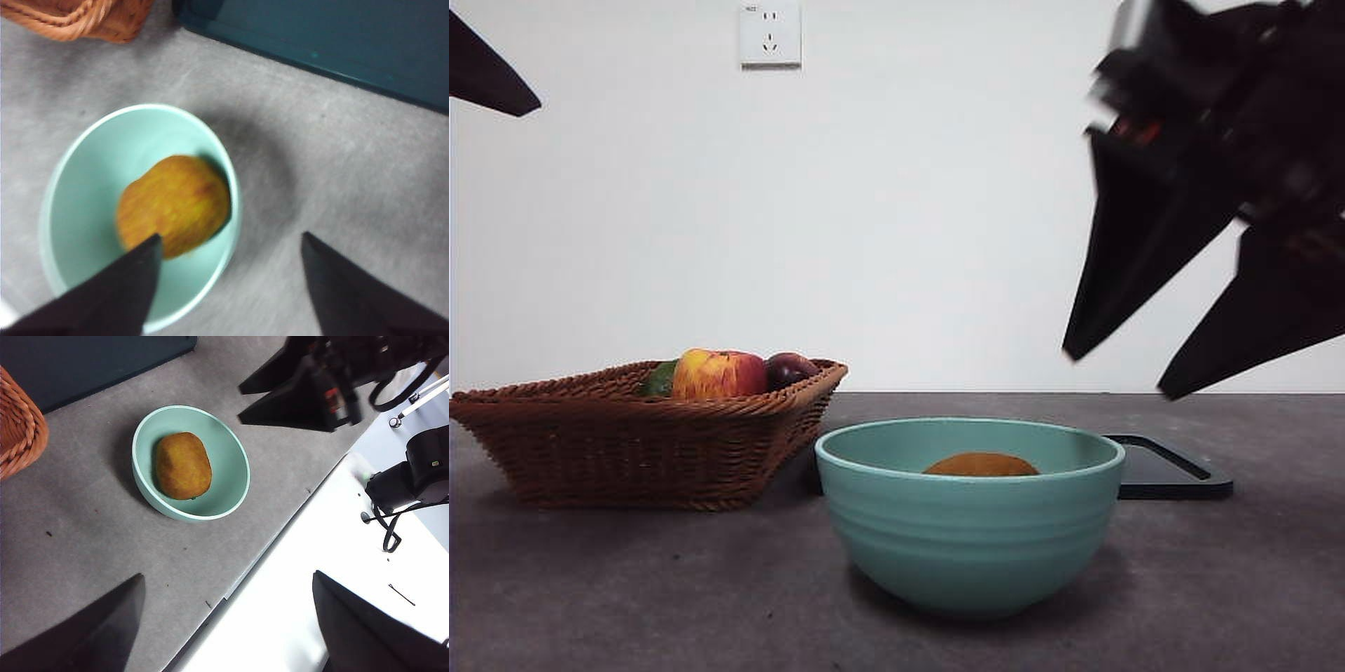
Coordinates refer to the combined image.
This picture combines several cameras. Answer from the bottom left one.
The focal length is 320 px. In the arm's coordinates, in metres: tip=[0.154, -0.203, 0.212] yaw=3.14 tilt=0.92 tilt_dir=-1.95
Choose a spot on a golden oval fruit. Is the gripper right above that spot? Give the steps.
Golden oval fruit: at (183, 465)
Going straight down, the gripper lands at: (135, 630)
Error right in the image ≈ 0.018 m
Error up in the image ≈ 0.145 m
Image right, in the arm's axes = (cos(yaw), sin(yaw)) = (cos(3.14), sin(3.14)) = (-1.000, 0.002)
Image up, in the arm's axes = (-sin(yaw), cos(yaw)) = (-0.002, -1.000)
Move = error right · image right + error up · image up = 0.018 · (-1.000, 0.002) + 0.145 · (-0.002, -1.000) = (-0.018, -0.145) m
Target = tip + move = (0.154, -0.203) + (-0.018, -0.145) = (0.136, -0.348) m
Length of the move = √((-0.018)² + (-0.145)²) = 0.146 m
Lined up (within 0.02 m)? 0.146 ≥ 0.02, so no
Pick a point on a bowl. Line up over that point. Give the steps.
Bowl: at (235, 486)
Going straight down, the gripper lands at: (135, 630)
Error right in the image ≈ 0.079 m
Error up in the image ≈ 0.142 m
Image right, in the arm's axes = (cos(yaw), sin(yaw)) = (cos(3.14), sin(3.14)) = (-1.000, 0.002)
Image up, in the arm's axes = (-sin(yaw), cos(yaw)) = (-0.002, -1.000)
Move = error right · image right + error up · image up = 0.079 · (-1.000, 0.002) + 0.142 · (-0.002, -1.000) = (-0.079, -0.142) m
Target = tip + move = (0.154, -0.203) + (-0.079, -0.142) = (0.075, -0.345) m
Length of the move = √((-0.079)² + (-0.142)²) = 0.162 m
Already lined up (within 0.02 m)? 0.162 ≥ 0.02, so no
